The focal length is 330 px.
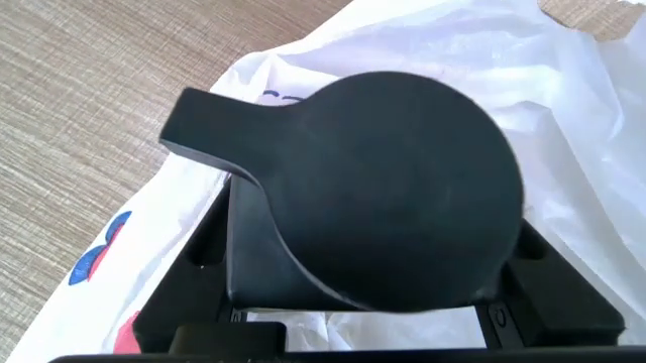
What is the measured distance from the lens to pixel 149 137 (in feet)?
0.53

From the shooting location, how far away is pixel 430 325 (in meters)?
0.17

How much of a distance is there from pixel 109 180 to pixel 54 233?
0.03m

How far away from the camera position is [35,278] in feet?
0.46

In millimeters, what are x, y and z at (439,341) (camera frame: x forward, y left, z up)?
(166, -61, -83)

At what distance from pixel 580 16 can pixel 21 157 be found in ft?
1.16

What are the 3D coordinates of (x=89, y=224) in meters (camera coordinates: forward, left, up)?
(0.149, 0.106, -0.021)

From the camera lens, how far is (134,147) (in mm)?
160

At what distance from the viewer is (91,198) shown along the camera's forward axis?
15.1 cm

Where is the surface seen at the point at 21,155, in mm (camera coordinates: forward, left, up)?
(151, 139, 11)

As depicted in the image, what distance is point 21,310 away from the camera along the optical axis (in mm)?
139

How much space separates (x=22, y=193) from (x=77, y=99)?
0.05m

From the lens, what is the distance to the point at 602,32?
23.1 centimetres

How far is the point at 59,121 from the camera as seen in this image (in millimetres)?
157

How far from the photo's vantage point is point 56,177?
15.0cm
